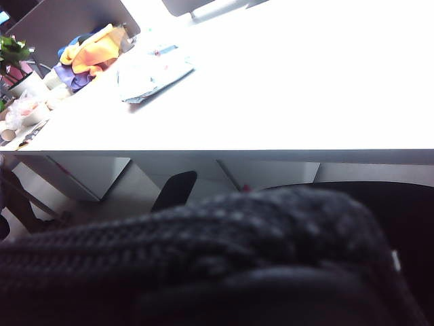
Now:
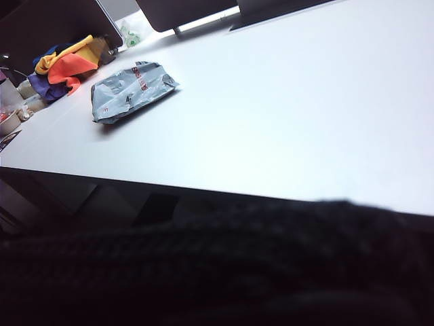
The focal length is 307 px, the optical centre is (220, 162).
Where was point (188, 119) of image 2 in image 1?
[209, 92]
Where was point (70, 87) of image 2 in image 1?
[94, 76]
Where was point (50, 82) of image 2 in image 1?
[75, 72]
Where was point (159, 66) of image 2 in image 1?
[177, 47]
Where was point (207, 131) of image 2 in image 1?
[228, 101]
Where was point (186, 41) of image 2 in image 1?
[203, 22]
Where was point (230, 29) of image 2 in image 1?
[246, 7]
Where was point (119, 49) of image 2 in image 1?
[138, 36]
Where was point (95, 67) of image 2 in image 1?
[116, 55]
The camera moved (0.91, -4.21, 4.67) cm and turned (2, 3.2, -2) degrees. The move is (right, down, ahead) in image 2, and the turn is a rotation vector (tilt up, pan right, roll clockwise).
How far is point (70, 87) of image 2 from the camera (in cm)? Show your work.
Match in image 1: (94, 76)
Lens distortion: small
Corrected for the turn = (94, 76) rotated by (-2, -3.2, 2) degrees = (78, 81)
Disparity in x = 78 - 70 = 8 px, too small to triangulate
Estimated depth ≈ 137.9 cm
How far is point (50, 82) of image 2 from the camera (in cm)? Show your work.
Match in image 1: (75, 72)
Lens distortion: small
Corrected for the turn = (75, 72) rotated by (-2, -3.2, 2) degrees = (58, 76)
Disparity in x = 58 - 50 = 8 px, too small to triangulate
Estimated depth ≈ 135.7 cm
